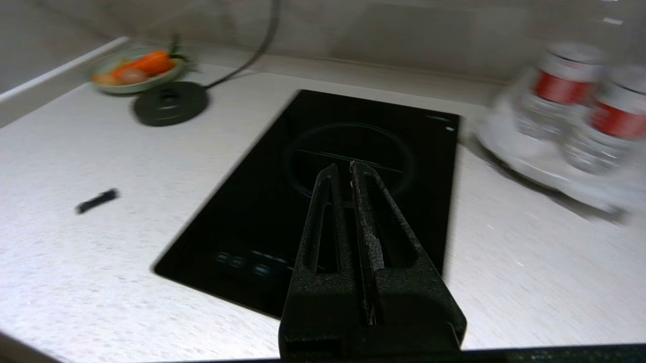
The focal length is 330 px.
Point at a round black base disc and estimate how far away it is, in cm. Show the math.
Location: (173, 101)
Endpoints: (134, 113), (206, 93)
Span in pixels = sqrt((206 - 134)^2 + (113 - 93)^2) = 75 px
Actual span: about 13.0 cm
Distance from the camera = focal length * actual span / span in pixels = 330 * 13.0 / 75 = 57.2 cm
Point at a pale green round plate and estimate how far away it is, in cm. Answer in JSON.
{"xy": [104, 66], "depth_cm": 71.7}
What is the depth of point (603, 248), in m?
0.37
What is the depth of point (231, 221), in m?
0.41
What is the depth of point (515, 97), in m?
0.51
